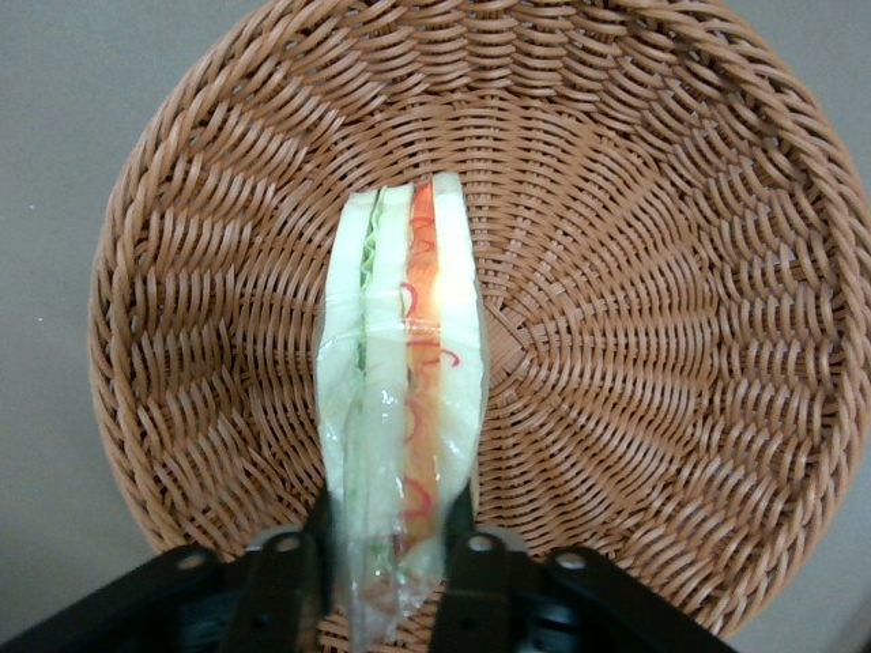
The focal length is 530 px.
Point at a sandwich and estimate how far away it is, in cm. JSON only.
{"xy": [402, 410], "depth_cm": 14.4}
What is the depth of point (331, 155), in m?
0.224
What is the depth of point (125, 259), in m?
0.187
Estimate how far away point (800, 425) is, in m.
0.208
